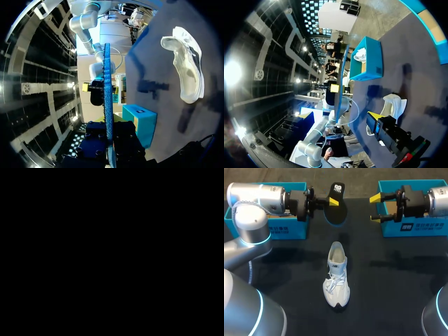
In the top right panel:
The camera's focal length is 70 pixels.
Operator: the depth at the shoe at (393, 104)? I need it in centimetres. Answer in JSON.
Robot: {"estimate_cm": 23.7}
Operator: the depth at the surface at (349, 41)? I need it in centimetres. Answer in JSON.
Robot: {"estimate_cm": 501.0}
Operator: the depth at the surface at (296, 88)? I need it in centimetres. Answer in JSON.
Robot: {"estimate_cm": 579.9}
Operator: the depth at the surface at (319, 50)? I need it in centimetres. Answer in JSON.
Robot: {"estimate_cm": 693.3}
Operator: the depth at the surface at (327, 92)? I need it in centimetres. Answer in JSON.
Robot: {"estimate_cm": 32.2}
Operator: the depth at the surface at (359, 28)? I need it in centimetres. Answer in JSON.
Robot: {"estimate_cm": 297.5}
